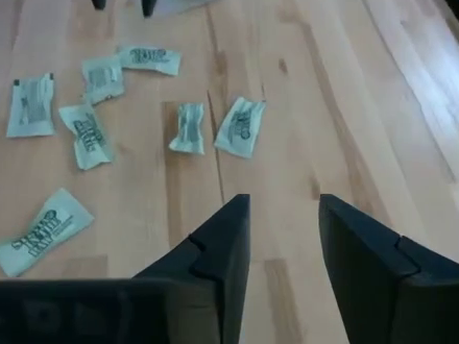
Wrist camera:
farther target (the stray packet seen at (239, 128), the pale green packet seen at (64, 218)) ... stray packet
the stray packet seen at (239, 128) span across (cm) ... 3.4
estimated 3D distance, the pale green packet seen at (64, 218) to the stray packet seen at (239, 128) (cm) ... 15.6
